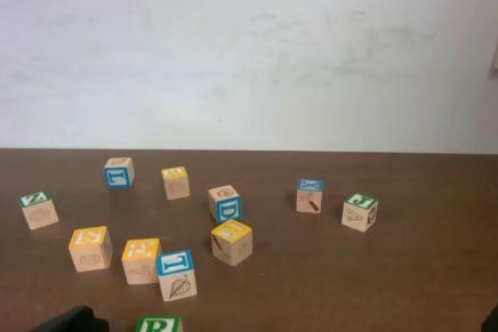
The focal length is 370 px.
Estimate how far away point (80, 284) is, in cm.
34.7
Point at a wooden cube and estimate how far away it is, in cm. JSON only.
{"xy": [232, 233], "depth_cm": 36.6}
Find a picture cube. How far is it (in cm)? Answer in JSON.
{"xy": [141, 248], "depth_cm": 34.6}
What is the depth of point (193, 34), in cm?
53.8
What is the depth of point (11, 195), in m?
0.491
